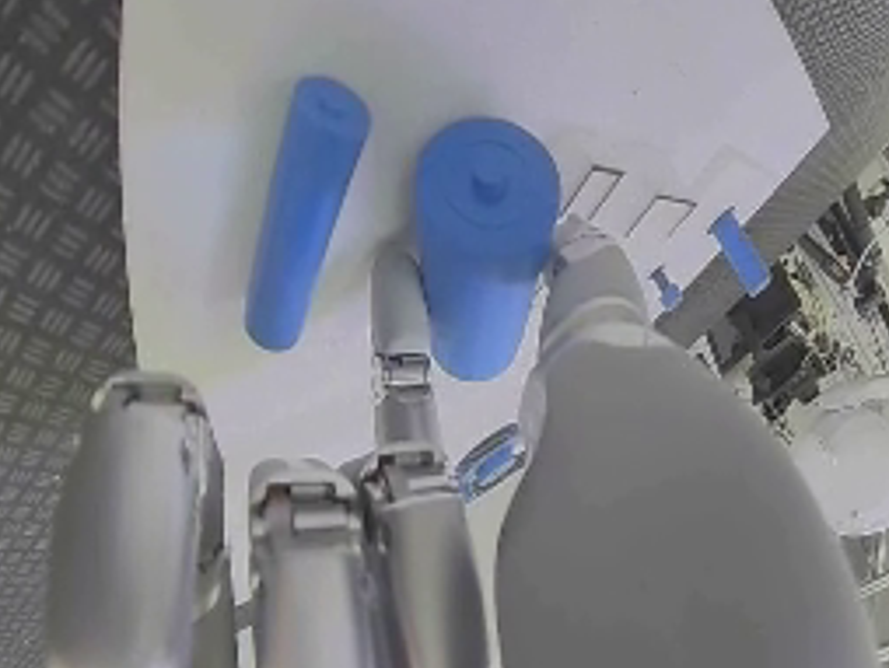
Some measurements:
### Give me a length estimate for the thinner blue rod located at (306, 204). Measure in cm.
4.8 cm

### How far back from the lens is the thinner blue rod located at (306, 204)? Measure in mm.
76 mm

